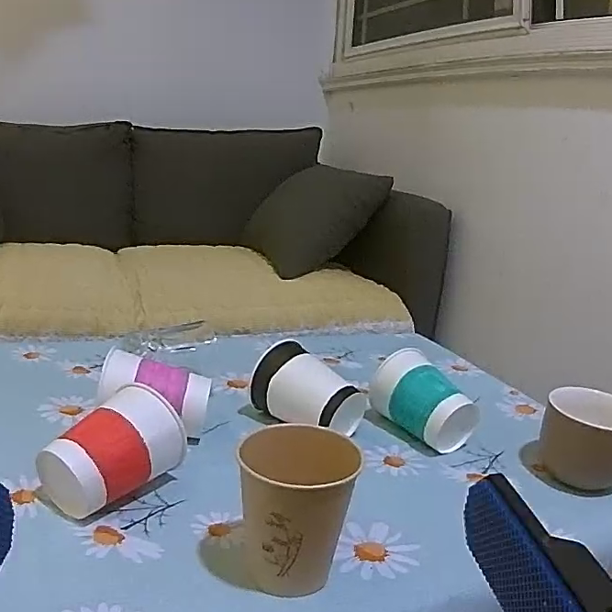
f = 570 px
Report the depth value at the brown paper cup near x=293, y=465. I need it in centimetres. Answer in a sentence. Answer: Measured from the camera, the brown paper cup near x=293, y=465 is 33.4 cm away.
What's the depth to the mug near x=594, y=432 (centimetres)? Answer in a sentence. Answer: From the lens, the mug near x=594, y=432 is about 40.1 cm away.
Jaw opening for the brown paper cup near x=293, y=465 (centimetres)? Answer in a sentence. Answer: The breadth of the brown paper cup near x=293, y=465 is about 5.7 cm.
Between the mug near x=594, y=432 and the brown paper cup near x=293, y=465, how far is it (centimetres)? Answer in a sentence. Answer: The straight-line distance between the brown paper cup near x=293, y=465 and the mug near x=594, y=432 is 27.0 cm.
